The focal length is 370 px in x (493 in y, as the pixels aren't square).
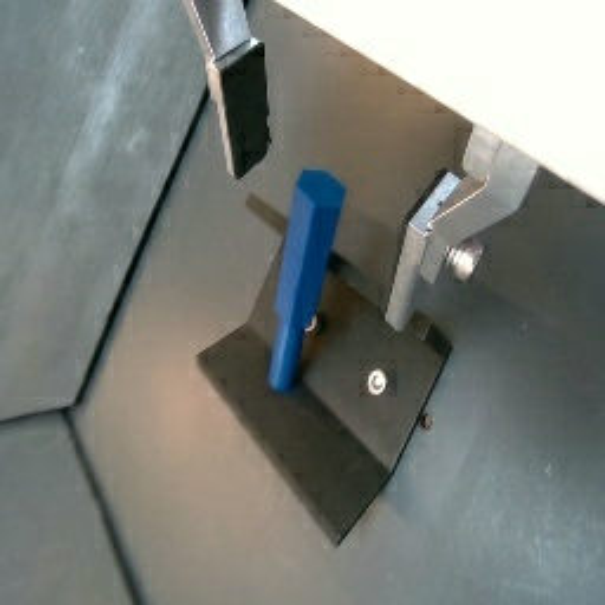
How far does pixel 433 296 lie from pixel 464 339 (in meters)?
0.023

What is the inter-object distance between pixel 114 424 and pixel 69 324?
0.085 m

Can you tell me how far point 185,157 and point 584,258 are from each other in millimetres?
302

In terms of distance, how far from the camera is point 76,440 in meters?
0.351

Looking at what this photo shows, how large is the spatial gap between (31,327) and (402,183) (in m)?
0.340

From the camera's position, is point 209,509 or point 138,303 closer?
point 209,509

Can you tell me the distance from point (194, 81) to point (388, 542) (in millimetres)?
310

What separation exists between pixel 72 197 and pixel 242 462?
241 millimetres

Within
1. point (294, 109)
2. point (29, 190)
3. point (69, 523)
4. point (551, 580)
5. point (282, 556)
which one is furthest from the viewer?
point (29, 190)

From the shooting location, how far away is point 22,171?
0.325 metres

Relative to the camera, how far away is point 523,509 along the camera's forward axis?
160mm

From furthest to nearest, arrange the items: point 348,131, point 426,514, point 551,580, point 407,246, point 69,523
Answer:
point 69,523 > point 348,131 > point 426,514 > point 551,580 > point 407,246

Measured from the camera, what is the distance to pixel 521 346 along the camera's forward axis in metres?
0.171

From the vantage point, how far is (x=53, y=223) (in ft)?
1.089

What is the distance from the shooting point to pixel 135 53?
0.321 metres

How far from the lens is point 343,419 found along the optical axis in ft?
0.669

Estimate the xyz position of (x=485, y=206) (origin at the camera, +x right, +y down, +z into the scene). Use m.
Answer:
(0.044, -0.017, 0.086)

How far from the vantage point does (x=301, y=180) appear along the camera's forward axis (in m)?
0.151

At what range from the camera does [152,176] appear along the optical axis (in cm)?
33.4

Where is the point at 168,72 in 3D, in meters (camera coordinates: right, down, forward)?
(-0.113, -0.153, 0.325)

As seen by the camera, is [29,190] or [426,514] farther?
[29,190]

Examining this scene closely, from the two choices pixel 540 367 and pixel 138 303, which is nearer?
pixel 540 367

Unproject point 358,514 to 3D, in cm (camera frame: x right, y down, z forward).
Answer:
(2.9, 7.4, 17.1)
